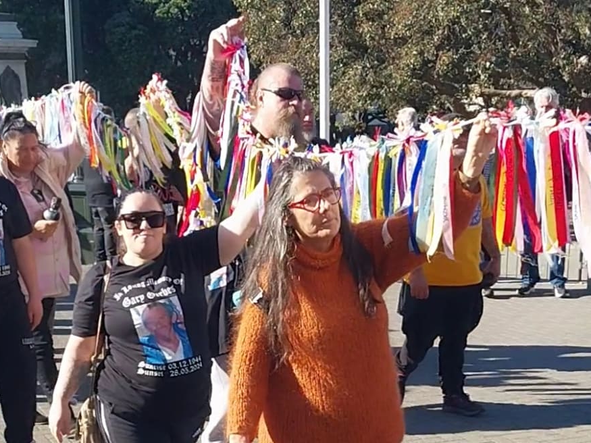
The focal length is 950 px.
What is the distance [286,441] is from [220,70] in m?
2.03

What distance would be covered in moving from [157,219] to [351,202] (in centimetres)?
125

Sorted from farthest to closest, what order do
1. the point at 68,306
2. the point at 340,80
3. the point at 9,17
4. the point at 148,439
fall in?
the point at 340,80
the point at 9,17
the point at 68,306
the point at 148,439

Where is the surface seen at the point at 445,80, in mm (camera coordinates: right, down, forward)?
(2858, -2684, 18056)

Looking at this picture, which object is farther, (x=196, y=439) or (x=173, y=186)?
(x=173, y=186)

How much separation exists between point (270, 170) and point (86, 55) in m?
30.0

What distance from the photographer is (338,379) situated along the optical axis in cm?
305

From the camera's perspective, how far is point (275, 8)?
19.7 metres

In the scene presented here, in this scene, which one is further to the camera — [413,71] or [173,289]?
[413,71]

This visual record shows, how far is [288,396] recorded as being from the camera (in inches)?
122

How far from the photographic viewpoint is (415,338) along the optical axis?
5.96 m

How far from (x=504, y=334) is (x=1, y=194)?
5.17 metres

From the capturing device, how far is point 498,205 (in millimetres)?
3823

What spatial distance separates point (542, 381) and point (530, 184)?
3.75 metres

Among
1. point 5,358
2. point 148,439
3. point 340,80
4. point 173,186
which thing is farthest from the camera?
point 340,80

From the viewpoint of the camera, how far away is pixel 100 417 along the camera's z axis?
3.65m

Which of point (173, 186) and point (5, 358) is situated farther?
point (173, 186)

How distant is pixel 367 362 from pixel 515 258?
9031 mm

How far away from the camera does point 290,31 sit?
19.7 m

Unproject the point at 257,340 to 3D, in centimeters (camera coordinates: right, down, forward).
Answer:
(-12, 39, 307)

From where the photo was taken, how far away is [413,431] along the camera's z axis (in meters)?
5.84

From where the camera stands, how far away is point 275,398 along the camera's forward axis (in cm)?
314

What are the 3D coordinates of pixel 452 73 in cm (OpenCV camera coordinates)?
(291, -274, 1753)
